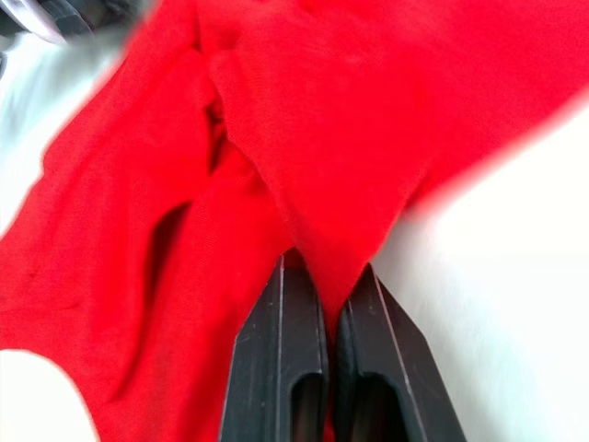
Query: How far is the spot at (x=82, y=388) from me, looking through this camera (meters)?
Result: Roughly 0.125 m.
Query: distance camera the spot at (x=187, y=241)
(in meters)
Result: Roughly 0.118 m.
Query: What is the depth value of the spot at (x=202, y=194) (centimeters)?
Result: Roughly 12.2 cm.
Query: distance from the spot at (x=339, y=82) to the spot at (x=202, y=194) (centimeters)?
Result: Roughly 5.9 cm.
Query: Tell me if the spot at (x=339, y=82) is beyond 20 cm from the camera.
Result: Nope.
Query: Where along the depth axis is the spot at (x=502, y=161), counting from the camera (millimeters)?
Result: Roughly 94 mm.
